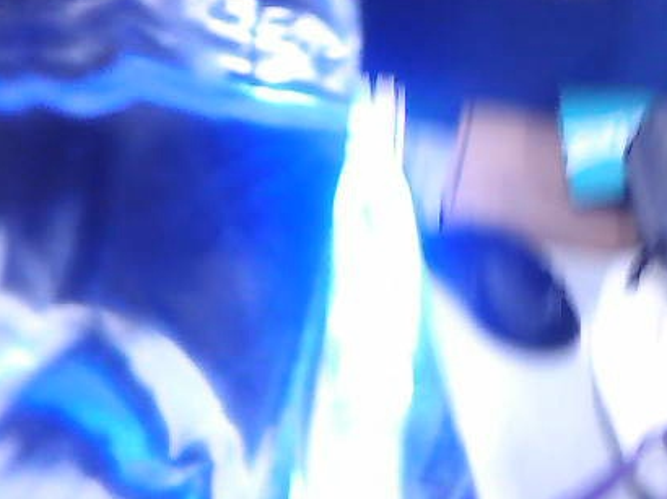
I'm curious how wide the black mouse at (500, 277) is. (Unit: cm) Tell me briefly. The black mouse at (500, 277) has a width of 5.2 centimeters.
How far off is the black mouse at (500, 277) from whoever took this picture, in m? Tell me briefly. From the lens, the black mouse at (500, 277) is about 0.434 meters away.
